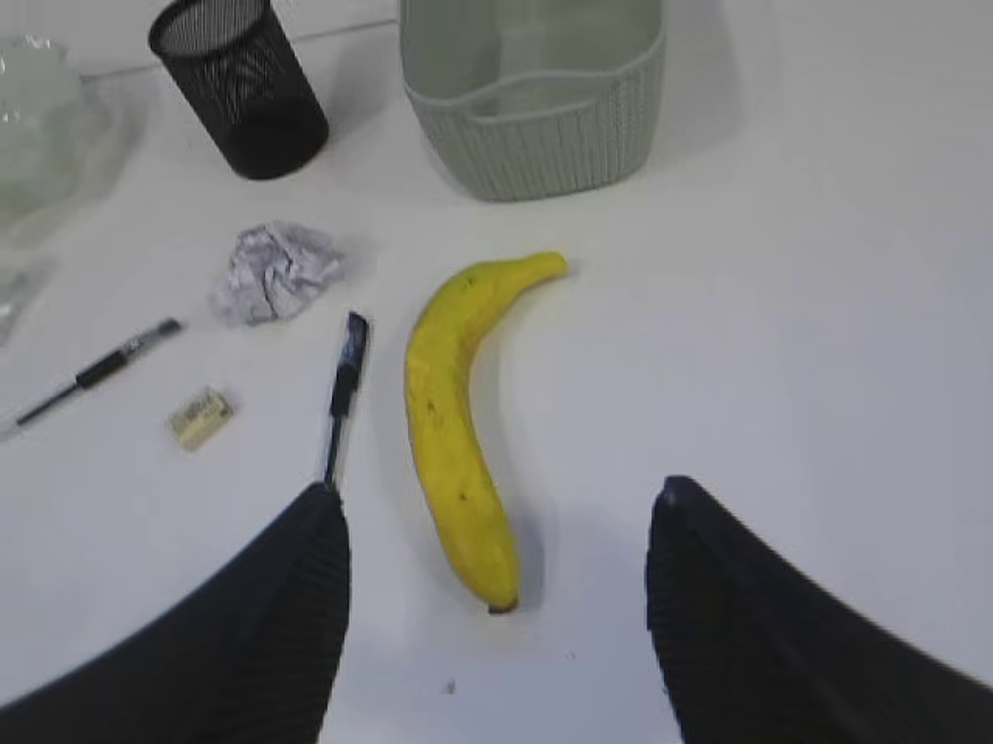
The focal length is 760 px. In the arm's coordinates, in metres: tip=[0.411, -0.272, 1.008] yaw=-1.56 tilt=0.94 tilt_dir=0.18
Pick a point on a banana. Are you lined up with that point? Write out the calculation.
Banana: at (455, 427)
Going straight down, the gripper lands at: (608, 658)
Error right in the picture ≈ -0.063 m
Error up in the picture ≈ 0.102 m
Picture right, in the arm's axes = (cos(yaw), sin(yaw)) = (cos(-1.56), sin(-1.56)) = (0.011, -1.000)
Picture up, in the arm's axes = (-sin(yaw), cos(yaw)) = (1.000, 0.011)
Move = error right · picture right + error up · picture up = -0.063 · (0.011, -1.000) + 0.102 · (1.000, 0.011) = (0.101, 0.064) m
New position = tip + move = (0.411, -0.272) + (0.101, 0.064) = (0.512, -0.208) m
Distance to move = √(0.101² + 0.064²) = 0.120 m
Lined up (within 0.02 m)? 0.120 ≥ 0.02, so no
